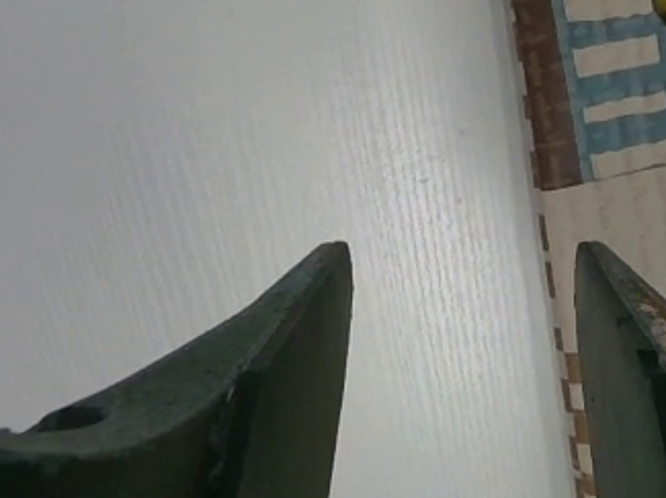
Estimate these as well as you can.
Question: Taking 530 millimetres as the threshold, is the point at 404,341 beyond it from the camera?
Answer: No.

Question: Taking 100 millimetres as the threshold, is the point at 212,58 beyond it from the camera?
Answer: Yes.

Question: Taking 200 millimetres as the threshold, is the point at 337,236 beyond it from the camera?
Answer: Yes.

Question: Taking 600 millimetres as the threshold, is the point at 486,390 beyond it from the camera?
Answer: No.

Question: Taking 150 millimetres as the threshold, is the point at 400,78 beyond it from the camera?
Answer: Yes.

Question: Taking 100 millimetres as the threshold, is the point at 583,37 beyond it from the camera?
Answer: Yes.

